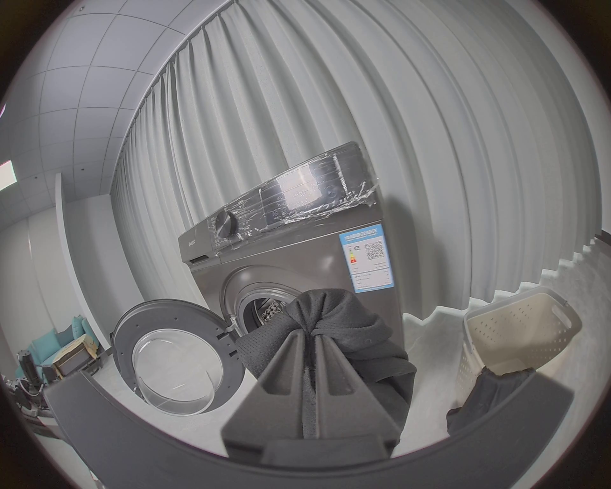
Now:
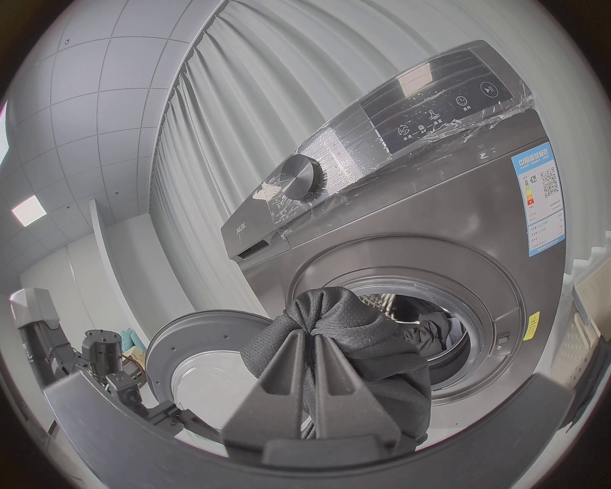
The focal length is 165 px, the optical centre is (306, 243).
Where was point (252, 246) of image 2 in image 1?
[198, 257]
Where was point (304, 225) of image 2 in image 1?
[228, 251]
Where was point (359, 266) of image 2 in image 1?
[258, 280]
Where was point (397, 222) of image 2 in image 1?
[273, 260]
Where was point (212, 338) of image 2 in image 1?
[165, 319]
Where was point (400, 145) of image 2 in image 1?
[272, 221]
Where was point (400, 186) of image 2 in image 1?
[273, 242]
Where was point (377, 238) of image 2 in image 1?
[265, 266]
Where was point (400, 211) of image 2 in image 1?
[273, 254]
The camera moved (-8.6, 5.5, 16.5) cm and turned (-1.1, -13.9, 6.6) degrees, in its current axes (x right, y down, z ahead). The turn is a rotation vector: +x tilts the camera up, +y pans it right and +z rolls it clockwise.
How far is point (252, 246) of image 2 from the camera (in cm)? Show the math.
Same point in image 1: (198, 257)
Lens distortion: too large to triangulate
Depth ≈ 32.7 cm
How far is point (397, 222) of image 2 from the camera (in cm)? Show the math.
Same point in image 1: (273, 260)
Lens distortion: too large to triangulate
Depth ≈ 17.3 cm
